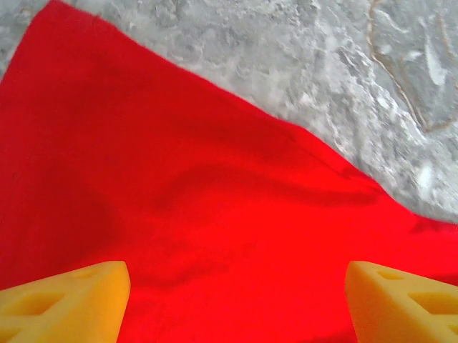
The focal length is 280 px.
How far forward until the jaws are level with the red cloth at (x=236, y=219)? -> 1.4 in
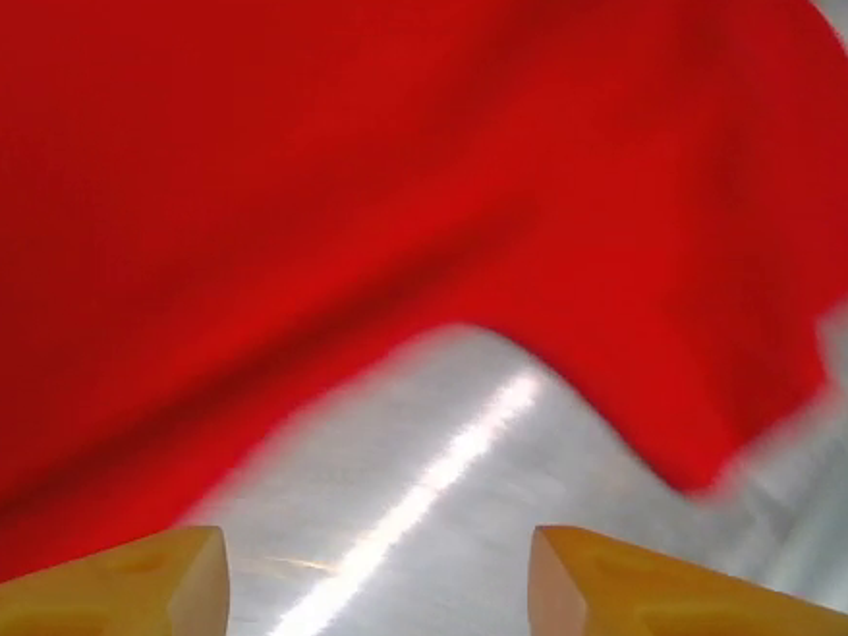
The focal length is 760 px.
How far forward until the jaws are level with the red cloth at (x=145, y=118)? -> 4.8 in
